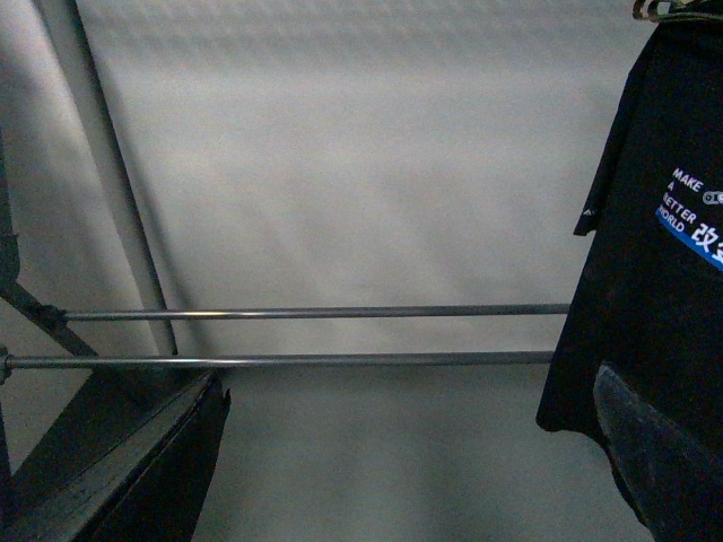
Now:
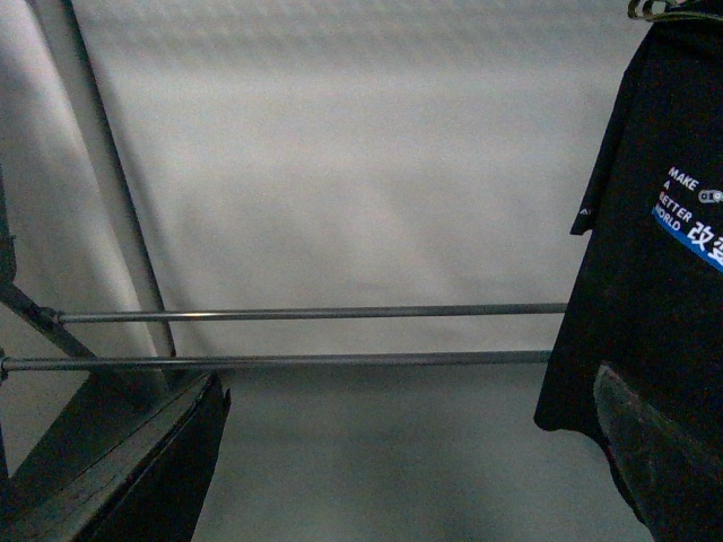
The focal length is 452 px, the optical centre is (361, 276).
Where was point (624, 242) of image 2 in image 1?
[627, 243]
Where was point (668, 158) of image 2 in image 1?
[672, 159]
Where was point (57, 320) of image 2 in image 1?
[60, 318]
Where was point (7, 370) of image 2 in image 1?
[11, 368]
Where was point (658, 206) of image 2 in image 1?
[661, 207]
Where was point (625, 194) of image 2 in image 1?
[628, 195]
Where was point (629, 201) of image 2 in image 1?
[633, 202]
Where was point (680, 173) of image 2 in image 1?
[684, 174]
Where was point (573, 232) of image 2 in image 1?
[576, 232]
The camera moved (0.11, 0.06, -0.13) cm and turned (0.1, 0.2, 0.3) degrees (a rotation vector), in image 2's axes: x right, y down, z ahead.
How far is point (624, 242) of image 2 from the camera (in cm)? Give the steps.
In image 1: (627, 243)
Lens distortion: small
Corrected for the turn = (627, 243) rotated by (-0.1, -0.2, -0.3) degrees = (625, 242)
Parallax in x = 625 - 624 = 1 px, too small to triangulate
Depth by eye: about 66.6 cm
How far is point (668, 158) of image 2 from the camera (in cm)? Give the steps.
In image 1: (672, 159)
Lens distortion: small
Corrected for the turn = (672, 159) rotated by (-0.1, -0.2, -0.3) degrees = (669, 159)
Parallax in x = 669 - 668 = 1 px, too small to triangulate
Depth by eye: about 57.7 cm
